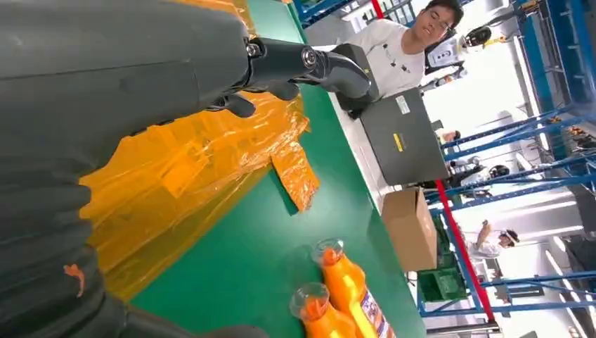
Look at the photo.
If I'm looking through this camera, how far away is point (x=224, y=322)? Approx. 0.329 metres.
